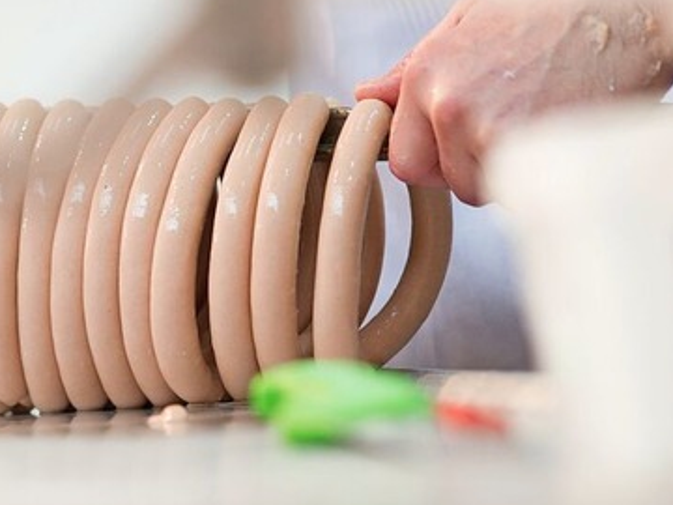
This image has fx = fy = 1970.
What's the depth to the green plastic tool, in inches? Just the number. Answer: 30.8
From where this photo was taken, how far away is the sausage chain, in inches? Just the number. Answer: 43.8
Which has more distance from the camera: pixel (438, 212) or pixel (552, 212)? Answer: pixel (438, 212)
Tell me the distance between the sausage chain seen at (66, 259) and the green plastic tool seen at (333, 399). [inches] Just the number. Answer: 13.9
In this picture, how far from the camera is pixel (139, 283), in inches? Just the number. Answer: 43.3
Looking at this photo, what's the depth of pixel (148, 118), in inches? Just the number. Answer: 44.7
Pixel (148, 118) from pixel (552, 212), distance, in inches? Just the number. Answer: 20.7
